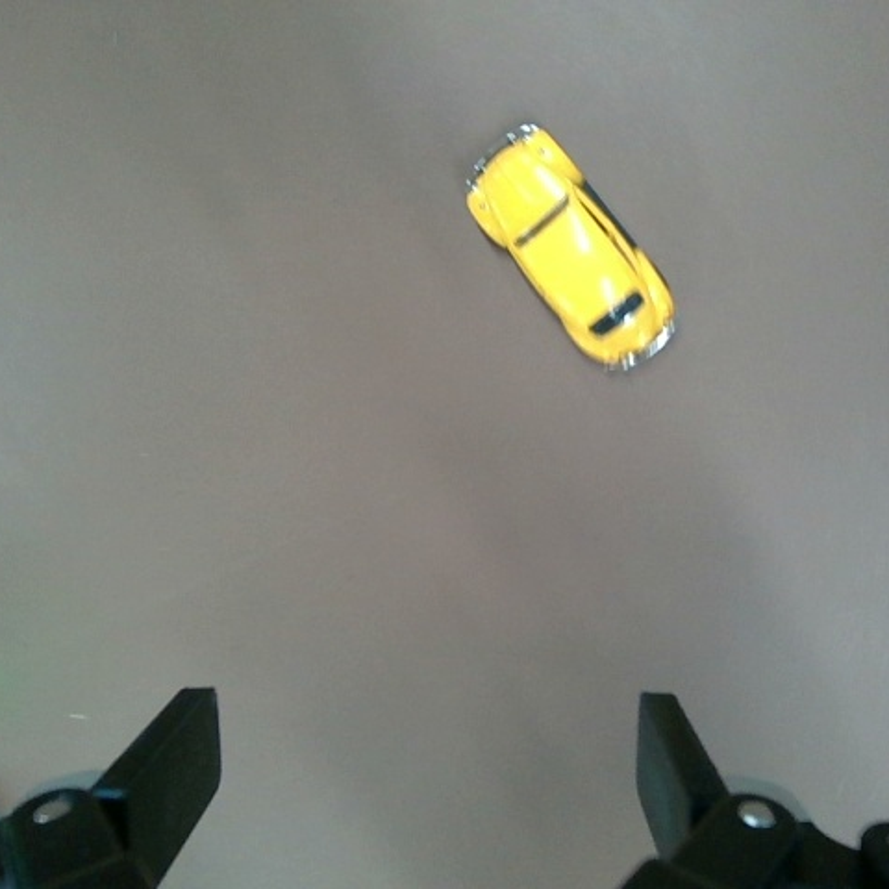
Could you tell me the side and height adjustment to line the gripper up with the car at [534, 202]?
right: 1.3 inches, then up: 5.6 inches

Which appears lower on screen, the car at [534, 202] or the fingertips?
the fingertips

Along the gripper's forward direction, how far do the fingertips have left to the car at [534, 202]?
5.6 inches

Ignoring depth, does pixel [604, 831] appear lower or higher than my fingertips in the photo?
lower

